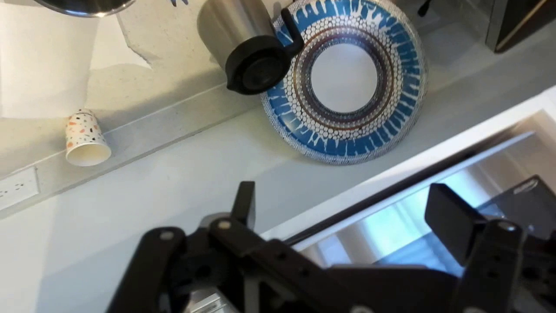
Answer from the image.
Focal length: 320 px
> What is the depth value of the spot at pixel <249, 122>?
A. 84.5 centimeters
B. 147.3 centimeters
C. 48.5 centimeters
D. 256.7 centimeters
A.
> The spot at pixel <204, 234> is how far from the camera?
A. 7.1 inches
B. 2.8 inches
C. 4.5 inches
C.
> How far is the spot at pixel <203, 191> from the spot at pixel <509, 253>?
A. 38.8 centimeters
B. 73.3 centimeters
B.
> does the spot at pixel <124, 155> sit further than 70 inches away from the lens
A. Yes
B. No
B.
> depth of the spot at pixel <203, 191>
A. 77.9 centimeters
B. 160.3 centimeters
A.
